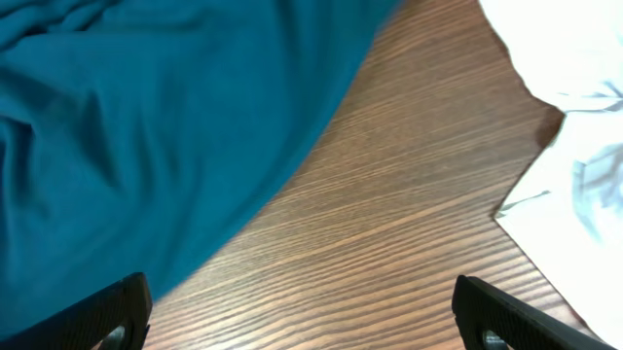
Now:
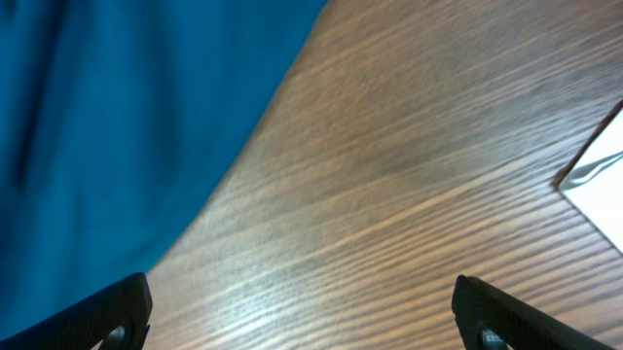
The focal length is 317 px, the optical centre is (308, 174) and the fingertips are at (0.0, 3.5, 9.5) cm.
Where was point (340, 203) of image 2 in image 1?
[341, 213]
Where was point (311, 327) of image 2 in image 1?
[308, 314]
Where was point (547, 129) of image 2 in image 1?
[485, 176]
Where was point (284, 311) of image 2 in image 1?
[288, 298]
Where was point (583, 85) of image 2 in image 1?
[505, 149]
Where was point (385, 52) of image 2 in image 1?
[380, 115]
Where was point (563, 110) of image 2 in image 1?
[494, 164]
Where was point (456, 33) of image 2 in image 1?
[425, 108]
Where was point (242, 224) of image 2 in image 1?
[269, 221]
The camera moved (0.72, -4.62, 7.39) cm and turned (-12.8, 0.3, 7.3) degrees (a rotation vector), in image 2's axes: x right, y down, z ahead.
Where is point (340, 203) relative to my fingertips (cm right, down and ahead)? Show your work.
Match in image 1: (341, 213)
Lens distortion: small
Corrected for the turn = (341, 213) rotated by (12.8, -0.3, -7.3) degrees = (339, 138)
Disparity in y = 138 − 203 = -65 px
Pixels from centre = 138 − 174 = -36 px
Depth = (focal length × move down − pixels from centre × move ahead) / disparity = (317 × (-4.62) − (-36) × 7.39) / (-65) = (-1464.54 − (-266.04)) / (-65) = -1198.5 / (-65) = 18.4 cm
Right of the camera = (x − centre x) × depth / focal length = (340 − 308) × 18.4 / 317 = 1.9 cm
Down from the camera = (y − centre y) × depth / focal length = (203 − 174) × 18.4 / 317 = 1.7 cm
Offset = (right, down, depth) − fingertips = (1.9, 1.7, 18.4) − (0.0, 3.5, 9.5) = (1.9, -1.8, 8.9) cm
If I closed now, would that point be between the fingertips? no
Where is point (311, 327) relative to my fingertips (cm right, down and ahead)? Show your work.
Match in image 1: (308, 314)
Lens distortion: small
Corrected for the turn = (308, 314) rotated by (12.8, -0.3, -7.3) degrees = (319, 235)
Disparity in y = 235 − 327 = -92 px
Pixels from centre = 235 − 174 = 61 px
Depth = (focal length × move down − pixels from centre × move ahead) / disparity = (317 × (-4.62) − 61 × 7.39) / (-92) = (-1464.54 − 450.79) / (-92) = -1915.33 / (-92) = 20.8 cm
Right of the camera = (x − centre x) × depth / focal length = (311 − 308) × 20.8 / 317 = 0.2 cm
Down from the camera = (y − centre y) × depth / focal length = (327 − 174) × 20.8 / 317 = 10.0 cm
Offset = (right, down, depth) − fingertips = (0.2, 10.0, 20.8) − (0.0, 3.5, 9.5) = (0.2, 6.5, 11.3) cm
If I closed now, would that point be between the fingertips? no
